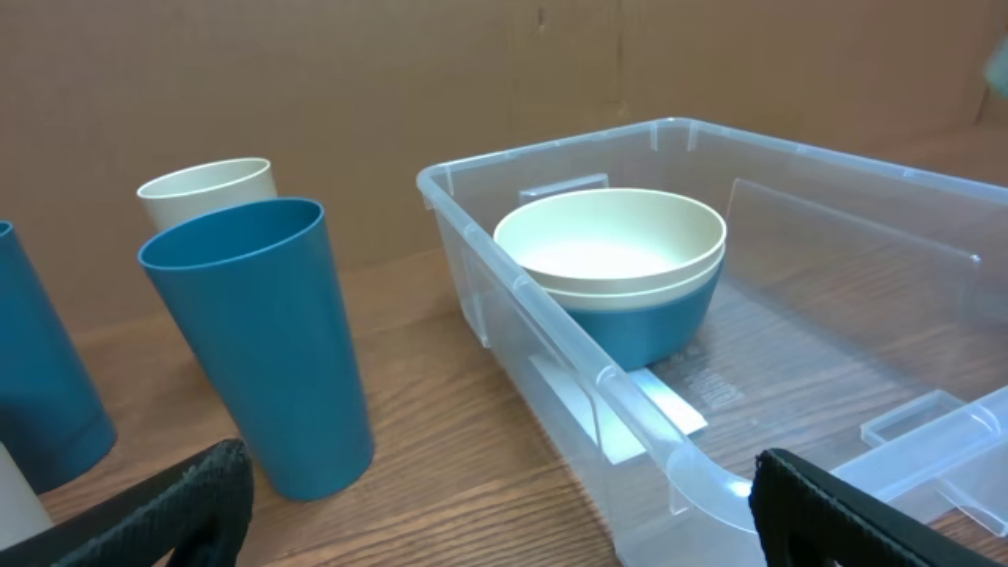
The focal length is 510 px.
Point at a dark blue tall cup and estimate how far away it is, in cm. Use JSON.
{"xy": [240, 266], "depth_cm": 22.9}
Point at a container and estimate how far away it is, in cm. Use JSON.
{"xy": [841, 364], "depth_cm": 36.3}
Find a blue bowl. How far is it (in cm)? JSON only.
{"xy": [638, 336], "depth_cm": 34.0}
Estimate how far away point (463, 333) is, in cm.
46.1
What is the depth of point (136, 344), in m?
0.504
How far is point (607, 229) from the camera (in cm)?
45.0
